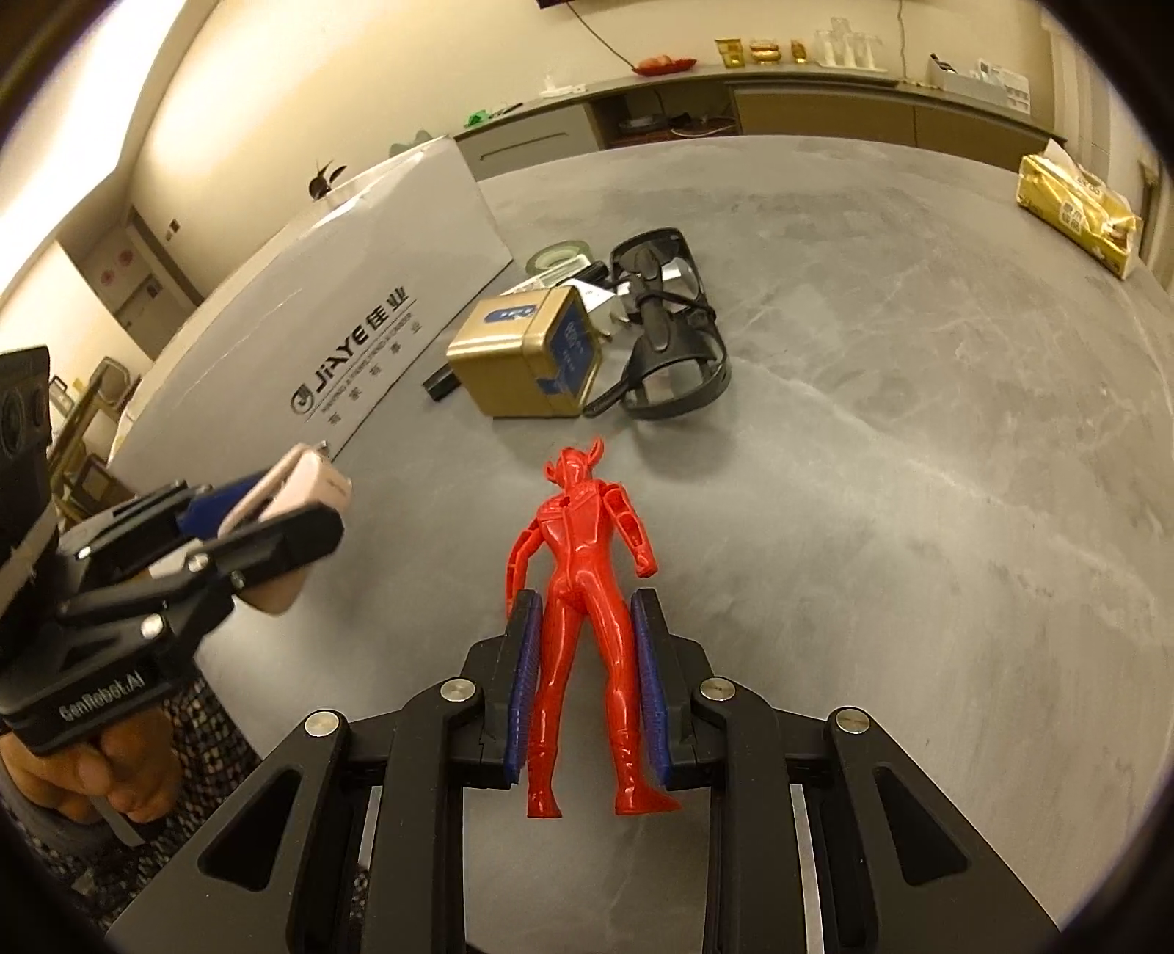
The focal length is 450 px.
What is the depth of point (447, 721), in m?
0.070
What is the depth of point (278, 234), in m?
0.328
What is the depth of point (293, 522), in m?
0.116
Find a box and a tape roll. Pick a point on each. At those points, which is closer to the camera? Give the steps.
Box: pixel (523, 356), depth ≈ 17.8 cm
Tape roll: pixel (552, 253), depth ≈ 30.2 cm
Comparison: 17.8 < 30.2
Answer: box
